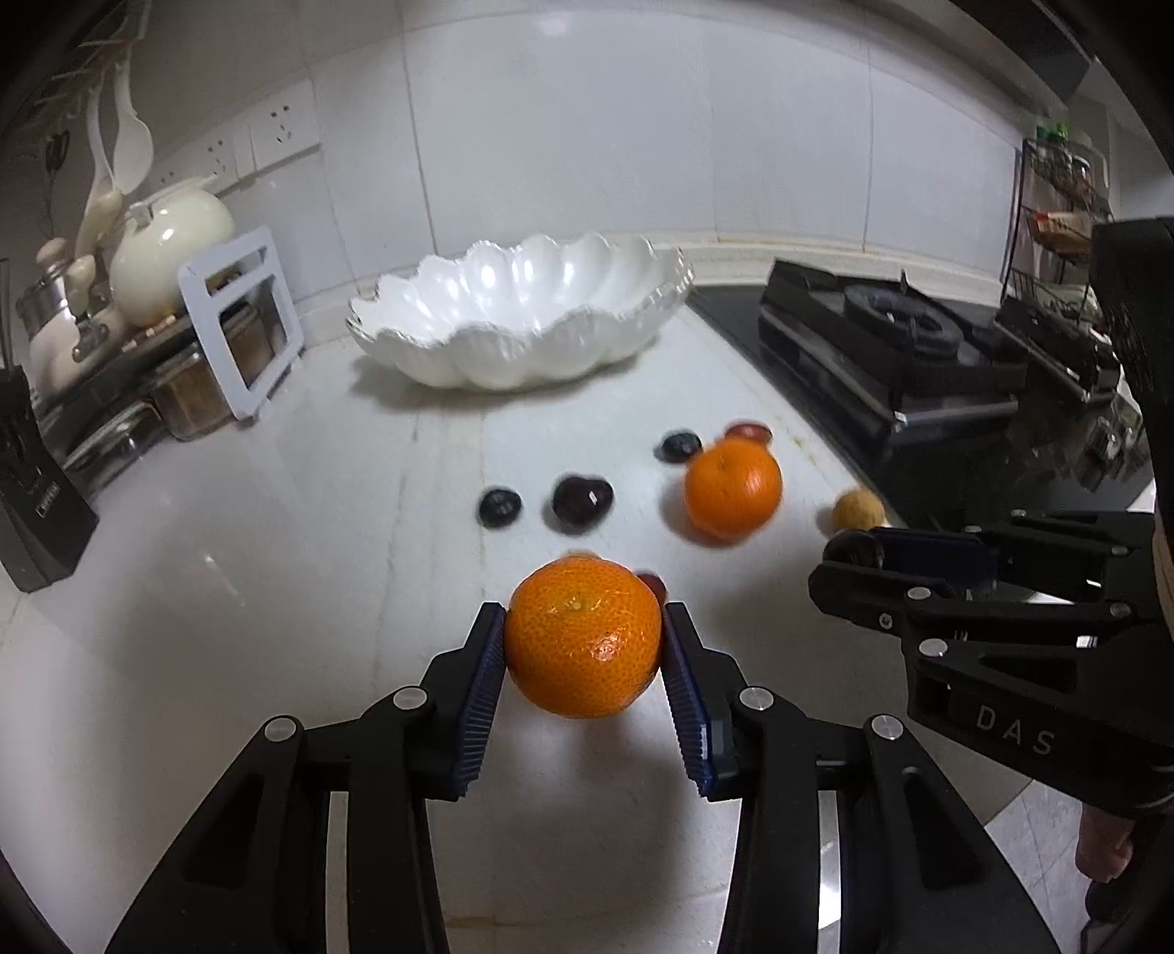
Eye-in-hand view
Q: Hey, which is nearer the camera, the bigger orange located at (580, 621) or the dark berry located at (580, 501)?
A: bigger orange
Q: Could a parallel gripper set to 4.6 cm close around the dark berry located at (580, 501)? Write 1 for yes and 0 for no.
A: 1
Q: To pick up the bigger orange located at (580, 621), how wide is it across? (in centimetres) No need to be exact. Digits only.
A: 4
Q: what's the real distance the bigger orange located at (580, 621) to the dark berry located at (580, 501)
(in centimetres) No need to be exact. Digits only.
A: 10
